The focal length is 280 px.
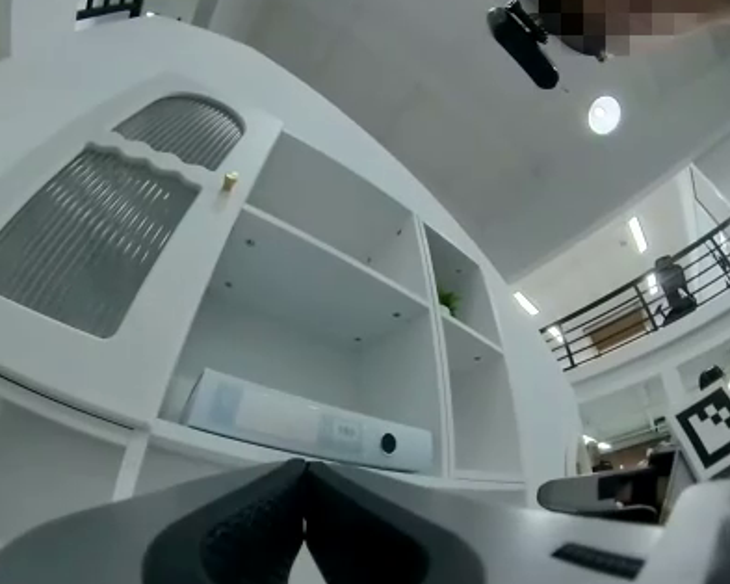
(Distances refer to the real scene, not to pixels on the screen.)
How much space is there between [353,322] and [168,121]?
1.655ft

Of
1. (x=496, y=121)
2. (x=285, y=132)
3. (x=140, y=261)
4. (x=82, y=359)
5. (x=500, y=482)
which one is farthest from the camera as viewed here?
(x=496, y=121)

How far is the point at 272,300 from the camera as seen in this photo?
20.60 inches

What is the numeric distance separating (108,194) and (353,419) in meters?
0.392

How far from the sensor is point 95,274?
7.54 inches

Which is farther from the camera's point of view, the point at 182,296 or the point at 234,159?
the point at 234,159

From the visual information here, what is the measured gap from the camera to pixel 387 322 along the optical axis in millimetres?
580

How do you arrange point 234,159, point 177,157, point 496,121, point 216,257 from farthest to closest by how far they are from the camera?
point 496,121 → point 234,159 → point 177,157 → point 216,257

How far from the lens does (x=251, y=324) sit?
1.741 ft

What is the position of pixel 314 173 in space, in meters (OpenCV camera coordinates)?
(-0.107, -0.275, 0.627)

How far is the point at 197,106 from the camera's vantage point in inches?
16.47

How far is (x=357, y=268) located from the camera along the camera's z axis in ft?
1.523

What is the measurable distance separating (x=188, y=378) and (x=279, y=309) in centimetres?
22.4

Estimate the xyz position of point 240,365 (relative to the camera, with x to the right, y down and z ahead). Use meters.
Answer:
(-0.229, 0.136, 0.473)

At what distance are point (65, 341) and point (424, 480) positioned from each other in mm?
434

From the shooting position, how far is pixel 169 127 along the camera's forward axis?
13.76 inches

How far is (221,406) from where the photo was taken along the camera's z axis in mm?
220

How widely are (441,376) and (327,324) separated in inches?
9.88

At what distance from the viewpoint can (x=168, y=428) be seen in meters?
0.180

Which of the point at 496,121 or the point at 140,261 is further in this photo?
the point at 496,121

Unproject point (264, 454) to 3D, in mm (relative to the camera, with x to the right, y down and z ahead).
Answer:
(-89, 152, 222)

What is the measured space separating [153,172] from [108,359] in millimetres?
258

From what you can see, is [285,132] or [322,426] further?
[285,132]
